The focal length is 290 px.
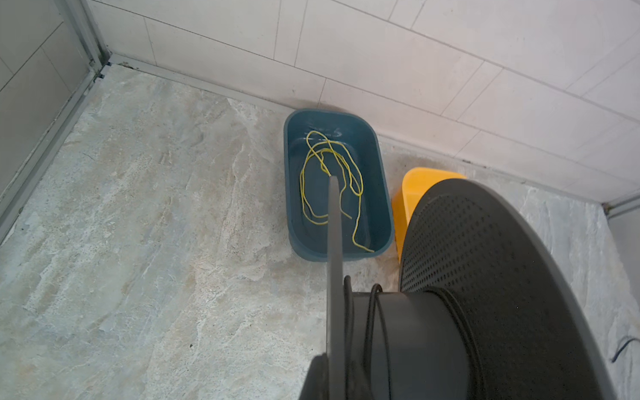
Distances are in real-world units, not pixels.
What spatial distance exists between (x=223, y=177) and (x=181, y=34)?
240mm

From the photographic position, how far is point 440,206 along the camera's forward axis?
155mm

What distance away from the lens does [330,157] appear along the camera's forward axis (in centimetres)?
52.8

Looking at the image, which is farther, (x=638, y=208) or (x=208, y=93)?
(x=638, y=208)

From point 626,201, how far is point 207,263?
966mm

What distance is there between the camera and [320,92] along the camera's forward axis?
0.559 meters

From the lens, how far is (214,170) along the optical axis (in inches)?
18.59

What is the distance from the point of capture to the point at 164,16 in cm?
47.3

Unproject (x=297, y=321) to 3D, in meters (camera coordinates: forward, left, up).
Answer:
(0.406, 0.032, -0.162)

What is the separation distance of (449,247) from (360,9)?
40.2cm

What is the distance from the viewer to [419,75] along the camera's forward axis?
0.500 metres

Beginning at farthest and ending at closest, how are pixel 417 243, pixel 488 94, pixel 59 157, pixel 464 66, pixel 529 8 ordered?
pixel 488 94, pixel 464 66, pixel 59 157, pixel 529 8, pixel 417 243

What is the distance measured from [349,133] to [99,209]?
15.72 inches

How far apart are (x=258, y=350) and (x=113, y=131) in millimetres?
381

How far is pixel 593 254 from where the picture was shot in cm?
61.5

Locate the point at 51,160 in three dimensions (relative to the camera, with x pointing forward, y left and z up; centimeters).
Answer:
(42.3, 38.4, 5.3)

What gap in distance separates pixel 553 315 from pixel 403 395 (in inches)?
2.49

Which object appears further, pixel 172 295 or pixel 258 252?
pixel 258 252

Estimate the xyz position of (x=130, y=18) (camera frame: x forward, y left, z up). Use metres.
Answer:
(0.483, 0.308, 0.276)

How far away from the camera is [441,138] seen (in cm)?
61.7

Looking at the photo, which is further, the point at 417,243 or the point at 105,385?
the point at 105,385

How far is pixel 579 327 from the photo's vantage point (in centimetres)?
7.2

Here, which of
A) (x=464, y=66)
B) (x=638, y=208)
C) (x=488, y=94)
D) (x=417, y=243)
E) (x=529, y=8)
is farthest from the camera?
(x=638, y=208)
